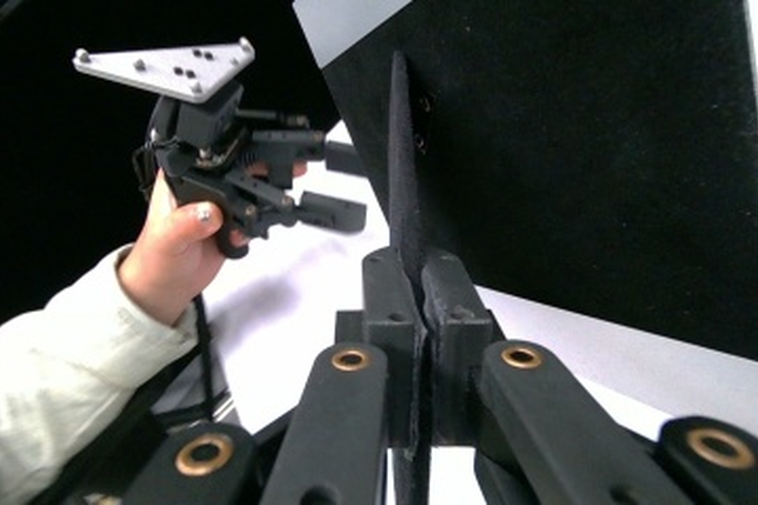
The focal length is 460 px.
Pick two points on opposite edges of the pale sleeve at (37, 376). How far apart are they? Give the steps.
Actual size ≈ 12.4 cm
Opposite edges: (0, 327), (87, 442)
Apparent size = √((87 − 0)² + (442 − 327)²) = 144 px
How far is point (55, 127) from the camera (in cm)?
94.4
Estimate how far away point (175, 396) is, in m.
1.378
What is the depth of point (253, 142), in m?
0.311
